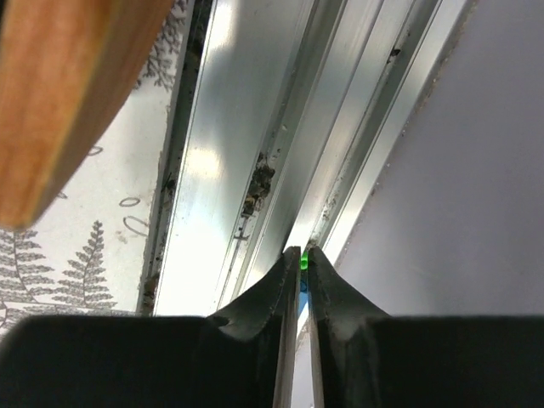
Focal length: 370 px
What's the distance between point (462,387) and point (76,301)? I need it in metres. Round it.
Approximately 0.11 m.

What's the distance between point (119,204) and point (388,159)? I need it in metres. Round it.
Approximately 0.09 m.

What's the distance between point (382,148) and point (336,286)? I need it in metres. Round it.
Approximately 0.06 m.

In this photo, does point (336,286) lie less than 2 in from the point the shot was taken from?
No

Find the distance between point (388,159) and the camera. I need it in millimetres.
It's 129 mm away.

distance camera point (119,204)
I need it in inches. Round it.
That's 4 in.

